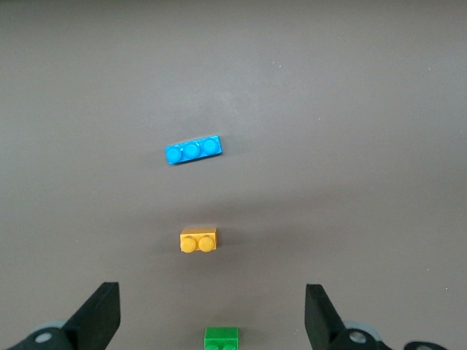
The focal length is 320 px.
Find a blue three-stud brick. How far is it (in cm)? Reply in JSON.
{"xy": [207, 147], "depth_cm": 53.7}
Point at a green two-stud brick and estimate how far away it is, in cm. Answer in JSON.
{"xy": [221, 340], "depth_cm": 57.8}
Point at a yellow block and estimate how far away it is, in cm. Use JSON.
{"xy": [197, 239], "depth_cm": 55.8}
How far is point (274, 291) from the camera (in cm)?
60.7
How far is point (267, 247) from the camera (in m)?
0.60
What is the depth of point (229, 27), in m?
0.56
